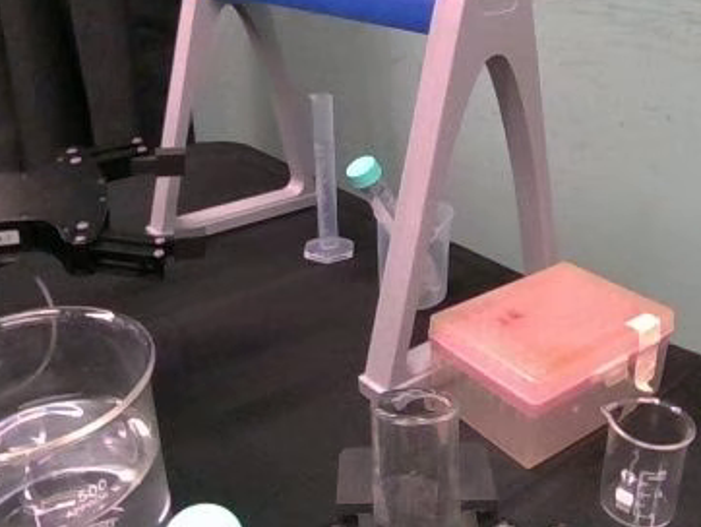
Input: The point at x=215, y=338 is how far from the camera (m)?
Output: ~0.519 metres
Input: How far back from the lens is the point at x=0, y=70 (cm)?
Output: ~108.8 centimetres
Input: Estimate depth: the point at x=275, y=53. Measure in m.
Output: ~0.638 metres
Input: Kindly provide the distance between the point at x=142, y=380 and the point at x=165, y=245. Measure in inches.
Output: ~6.5 inches
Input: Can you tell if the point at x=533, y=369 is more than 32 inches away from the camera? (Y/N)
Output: N
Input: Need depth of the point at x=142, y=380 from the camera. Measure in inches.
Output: ~10.7 inches
